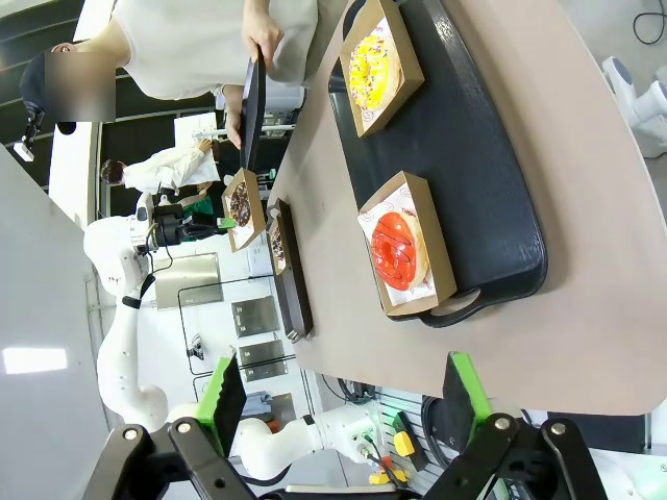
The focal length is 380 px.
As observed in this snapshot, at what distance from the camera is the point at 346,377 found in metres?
0.78

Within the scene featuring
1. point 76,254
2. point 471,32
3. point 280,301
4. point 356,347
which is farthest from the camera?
point 76,254

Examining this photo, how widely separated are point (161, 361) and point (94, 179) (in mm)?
2394

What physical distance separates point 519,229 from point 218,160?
92.96 inches

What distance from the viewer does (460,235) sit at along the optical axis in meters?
0.36

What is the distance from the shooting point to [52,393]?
2.29 metres

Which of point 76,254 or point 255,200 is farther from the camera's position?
point 76,254

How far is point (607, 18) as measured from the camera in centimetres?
19.4

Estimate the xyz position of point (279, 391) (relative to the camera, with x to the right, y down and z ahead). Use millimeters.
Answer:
(-676, 1640, 4431)

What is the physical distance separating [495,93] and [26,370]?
9.950 ft

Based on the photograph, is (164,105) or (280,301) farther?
(164,105)

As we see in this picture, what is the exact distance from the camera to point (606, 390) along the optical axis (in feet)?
0.71

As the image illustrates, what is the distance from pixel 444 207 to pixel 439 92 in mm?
122

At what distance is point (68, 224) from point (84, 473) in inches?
97.05

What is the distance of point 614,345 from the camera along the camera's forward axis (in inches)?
8.30

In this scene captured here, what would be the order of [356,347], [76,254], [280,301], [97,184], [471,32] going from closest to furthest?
1. [471,32]
2. [356,347]
3. [280,301]
4. [76,254]
5. [97,184]

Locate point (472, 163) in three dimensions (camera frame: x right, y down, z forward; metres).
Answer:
(0.129, -0.089, 0.327)

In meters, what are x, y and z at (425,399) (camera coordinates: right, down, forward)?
(0.187, 0.288, 0.718)

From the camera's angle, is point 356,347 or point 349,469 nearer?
point 356,347

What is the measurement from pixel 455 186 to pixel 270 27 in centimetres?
46.8

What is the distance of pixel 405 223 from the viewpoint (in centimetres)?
39.7

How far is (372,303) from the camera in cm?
59.8

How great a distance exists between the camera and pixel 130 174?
2.29m
